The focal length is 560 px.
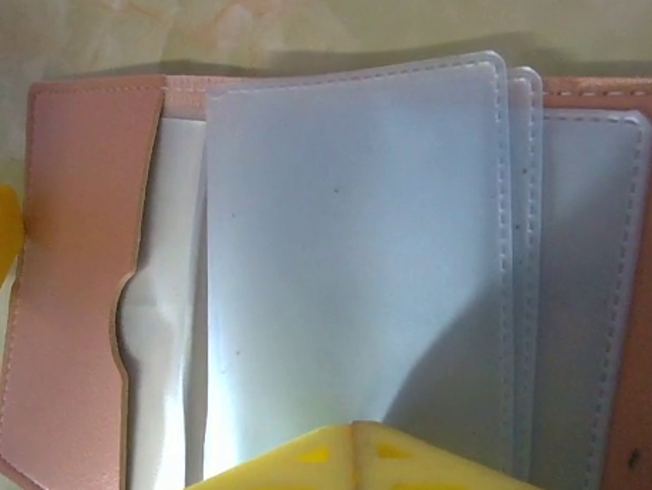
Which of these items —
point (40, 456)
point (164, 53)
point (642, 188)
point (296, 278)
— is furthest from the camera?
point (40, 456)

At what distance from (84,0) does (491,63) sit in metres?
0.109

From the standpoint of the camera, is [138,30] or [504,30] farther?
[138,30]

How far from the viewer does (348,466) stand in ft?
0.246

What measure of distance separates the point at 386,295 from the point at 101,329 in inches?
3.08

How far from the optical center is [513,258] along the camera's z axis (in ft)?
0.270

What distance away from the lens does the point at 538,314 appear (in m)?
0.081

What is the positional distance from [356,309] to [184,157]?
0.052 m

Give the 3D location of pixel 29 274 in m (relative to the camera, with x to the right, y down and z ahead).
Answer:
(-0.080, 0.008, 0.152)

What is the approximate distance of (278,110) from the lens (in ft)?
0.334

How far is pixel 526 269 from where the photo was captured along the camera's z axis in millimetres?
82

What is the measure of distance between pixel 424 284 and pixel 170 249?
0.061m

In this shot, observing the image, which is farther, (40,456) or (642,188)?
(40,456)

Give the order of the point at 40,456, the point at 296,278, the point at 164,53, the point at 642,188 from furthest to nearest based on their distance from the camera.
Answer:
the point at 40,456 → the point at 164,53 → the point at 296,278 → the point at 642,188

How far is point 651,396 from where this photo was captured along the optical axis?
7.4 centimetres

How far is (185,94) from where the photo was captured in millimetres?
118

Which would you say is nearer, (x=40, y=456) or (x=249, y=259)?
(x=249, y=259)

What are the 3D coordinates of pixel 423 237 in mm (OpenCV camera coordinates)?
(16, -1, 88)

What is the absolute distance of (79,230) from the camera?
0.138 metres

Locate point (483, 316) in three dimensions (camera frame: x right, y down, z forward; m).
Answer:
(0.024, 0.011, 0.085)

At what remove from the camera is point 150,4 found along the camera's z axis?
0.126 m

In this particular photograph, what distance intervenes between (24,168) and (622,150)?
0.150 m

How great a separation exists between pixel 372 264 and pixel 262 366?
32 mm
